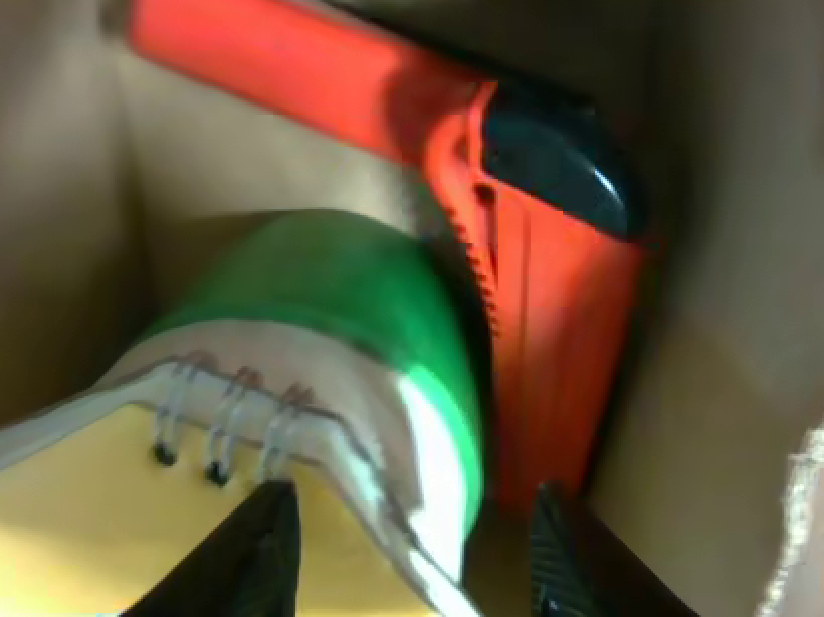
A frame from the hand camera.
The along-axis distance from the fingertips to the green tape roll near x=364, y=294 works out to 5.2 centimeters.
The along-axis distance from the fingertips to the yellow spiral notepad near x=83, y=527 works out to 0.6 centimeters.
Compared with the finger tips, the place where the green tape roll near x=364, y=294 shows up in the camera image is higher.
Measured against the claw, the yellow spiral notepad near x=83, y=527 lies left.
